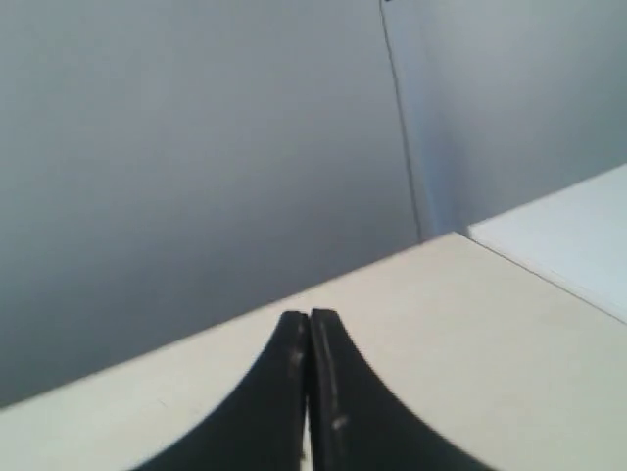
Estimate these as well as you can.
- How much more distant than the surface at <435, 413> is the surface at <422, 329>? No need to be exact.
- roughly 123 mm
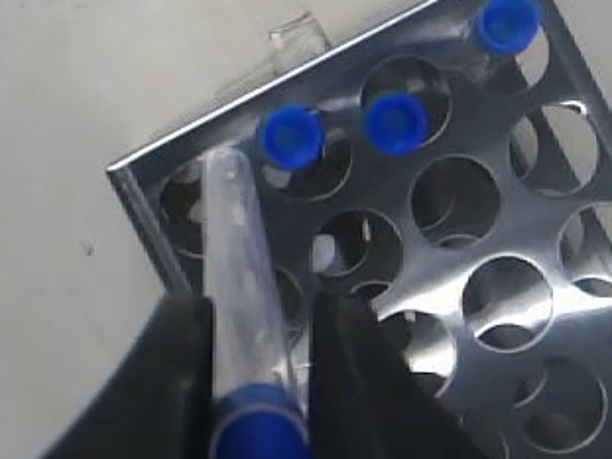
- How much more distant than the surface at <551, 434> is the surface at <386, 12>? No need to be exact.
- roughly 70 mm
